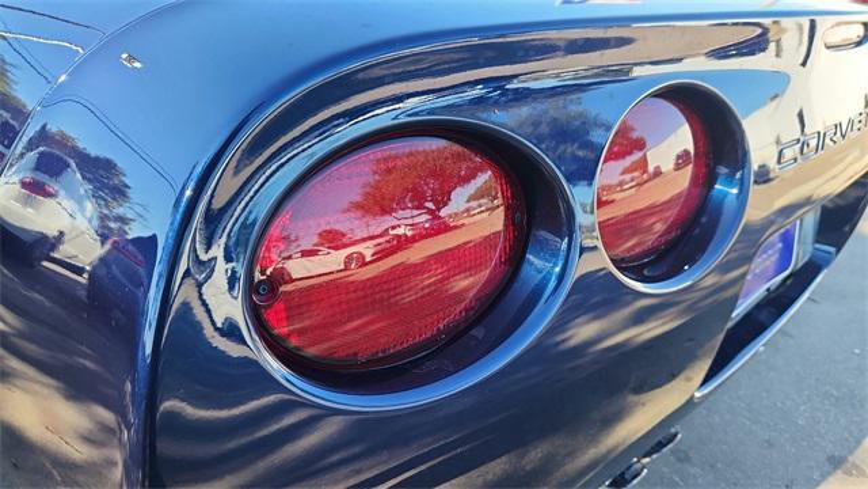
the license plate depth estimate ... 196cm
